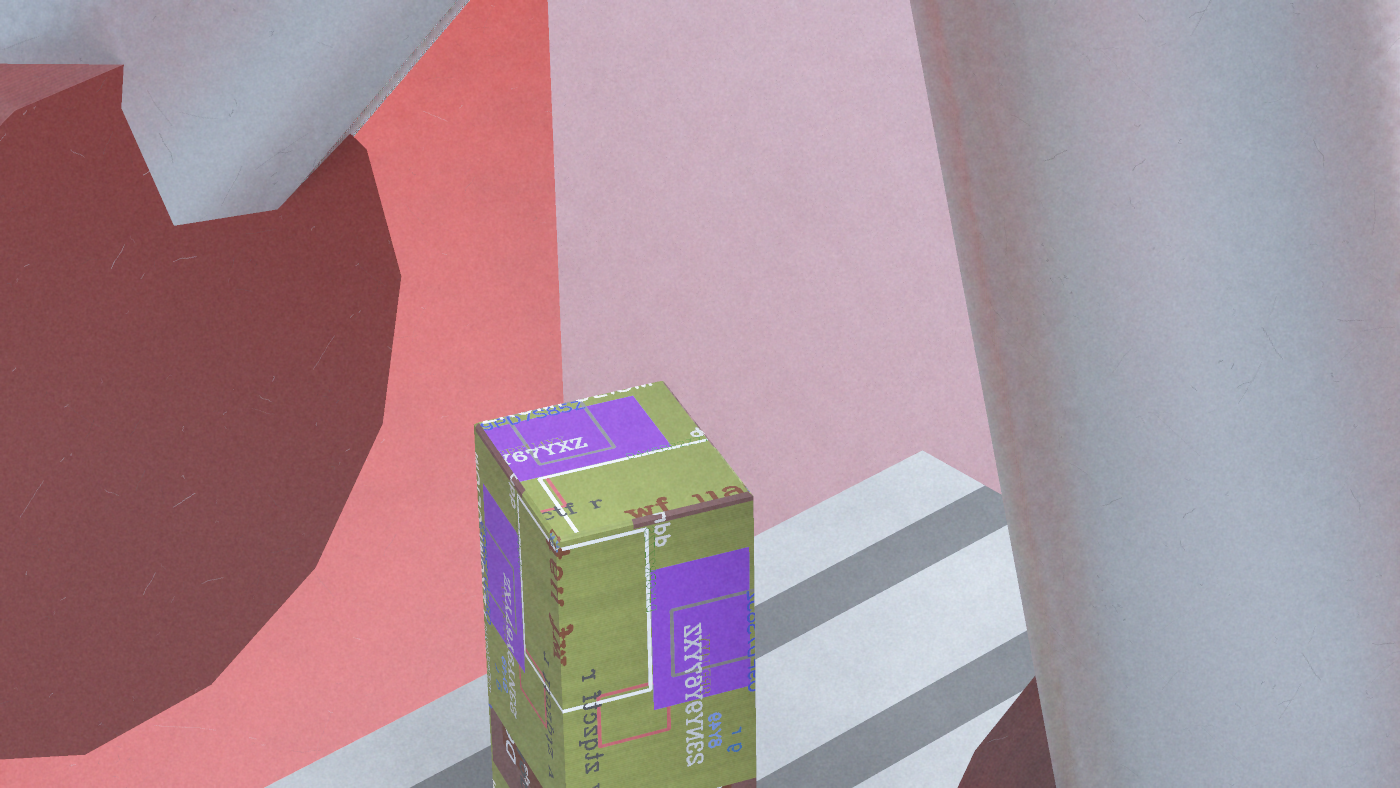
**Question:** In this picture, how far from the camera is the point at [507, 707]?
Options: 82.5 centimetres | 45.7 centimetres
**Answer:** 82.5 centimetres

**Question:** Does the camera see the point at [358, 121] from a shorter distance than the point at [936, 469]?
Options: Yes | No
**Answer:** Yes

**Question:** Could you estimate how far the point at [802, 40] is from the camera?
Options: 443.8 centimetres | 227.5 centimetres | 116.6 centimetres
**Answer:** 227.5 centimetres

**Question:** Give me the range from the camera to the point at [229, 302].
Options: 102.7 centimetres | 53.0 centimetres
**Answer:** 53.0 centimetres

